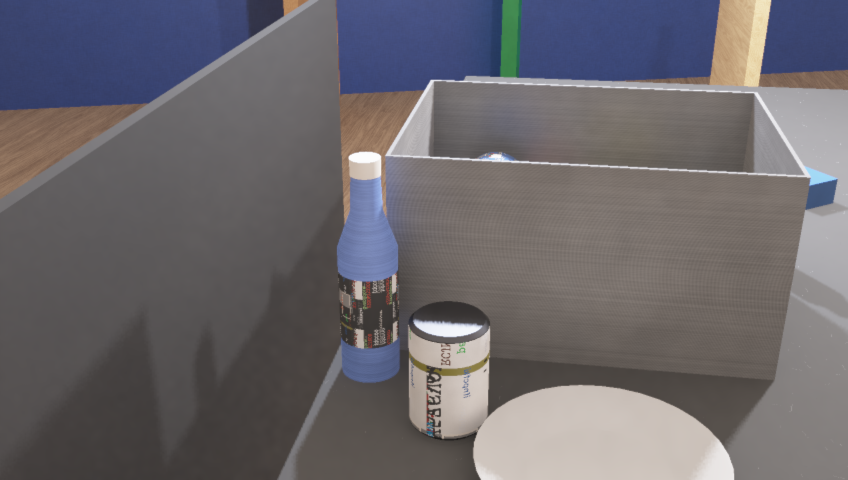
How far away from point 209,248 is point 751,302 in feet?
2.700

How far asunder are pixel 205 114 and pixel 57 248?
1.424ft

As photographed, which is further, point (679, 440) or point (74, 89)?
point (74, 89)

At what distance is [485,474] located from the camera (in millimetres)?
778

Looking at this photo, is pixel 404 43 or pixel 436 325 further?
pixel 404 43

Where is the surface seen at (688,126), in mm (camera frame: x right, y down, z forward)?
(328, -141, 1152)

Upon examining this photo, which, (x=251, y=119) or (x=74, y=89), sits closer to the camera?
(x=251, y=119)

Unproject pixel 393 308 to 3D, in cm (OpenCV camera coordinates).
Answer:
(-3.0, 6.8, 92.3)

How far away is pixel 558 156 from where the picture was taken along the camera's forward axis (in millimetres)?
1194

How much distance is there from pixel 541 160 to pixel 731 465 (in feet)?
1.702

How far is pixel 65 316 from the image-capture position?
101.1 centimetres

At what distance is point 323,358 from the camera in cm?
217.2

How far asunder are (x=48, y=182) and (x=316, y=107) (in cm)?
105.0

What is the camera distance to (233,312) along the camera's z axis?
1541mm

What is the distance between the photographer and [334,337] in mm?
2269

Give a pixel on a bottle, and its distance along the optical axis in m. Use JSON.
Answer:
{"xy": [368, 279], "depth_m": 0.895}

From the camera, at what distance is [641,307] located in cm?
93.6

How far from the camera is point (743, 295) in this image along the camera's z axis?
2.996 feet
